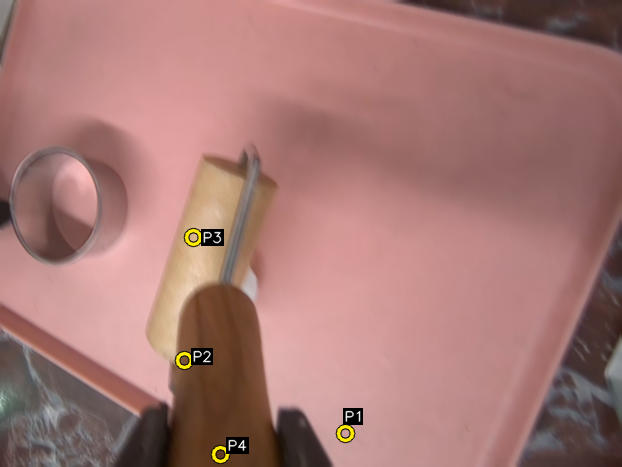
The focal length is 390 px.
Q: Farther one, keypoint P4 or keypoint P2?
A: keypoint P2
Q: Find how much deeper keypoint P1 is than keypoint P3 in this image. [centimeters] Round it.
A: 8
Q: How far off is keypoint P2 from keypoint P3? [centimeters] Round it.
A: 9
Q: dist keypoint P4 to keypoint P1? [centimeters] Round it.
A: 20
